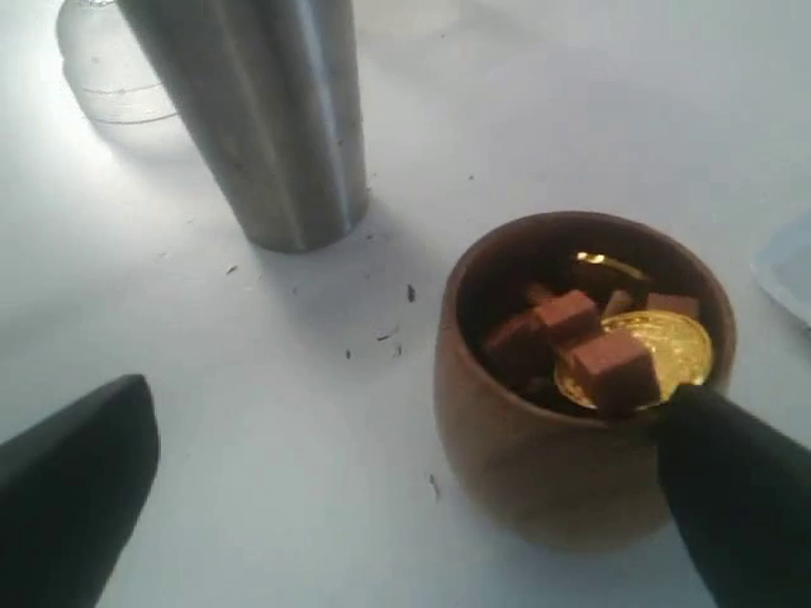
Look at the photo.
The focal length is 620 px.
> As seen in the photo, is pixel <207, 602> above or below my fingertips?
below
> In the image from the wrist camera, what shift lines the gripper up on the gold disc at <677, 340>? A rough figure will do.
58 mm right and 13 mm up
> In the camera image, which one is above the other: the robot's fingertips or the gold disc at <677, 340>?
the gold disc at <677, 340>
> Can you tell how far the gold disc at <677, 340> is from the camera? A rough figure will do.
136 mm
